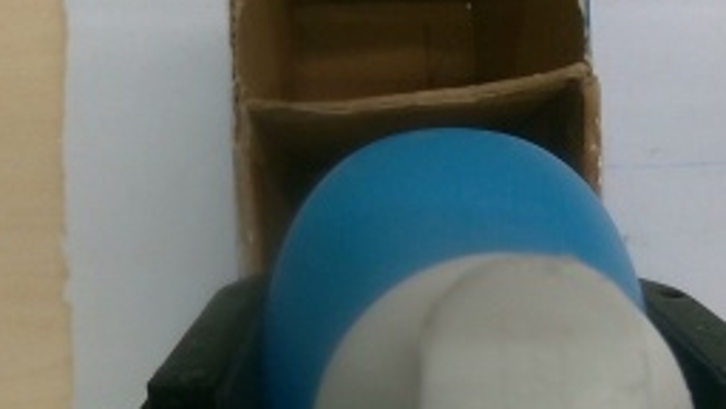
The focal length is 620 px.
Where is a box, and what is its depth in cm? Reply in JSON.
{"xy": [404, 32], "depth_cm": 30.8}
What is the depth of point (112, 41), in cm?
32.4
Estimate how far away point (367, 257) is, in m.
0.08
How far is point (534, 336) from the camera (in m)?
0.06
